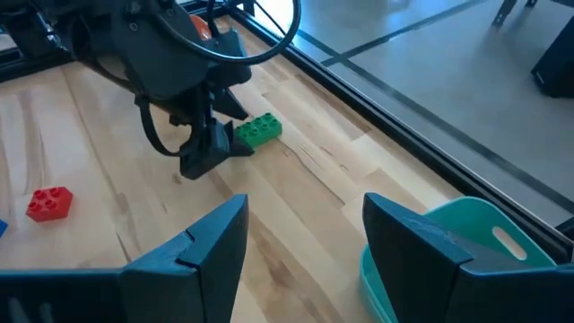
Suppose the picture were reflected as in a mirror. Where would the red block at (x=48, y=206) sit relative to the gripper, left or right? right
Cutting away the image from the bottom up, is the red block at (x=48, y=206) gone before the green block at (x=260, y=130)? yes
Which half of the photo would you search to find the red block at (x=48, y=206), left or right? left
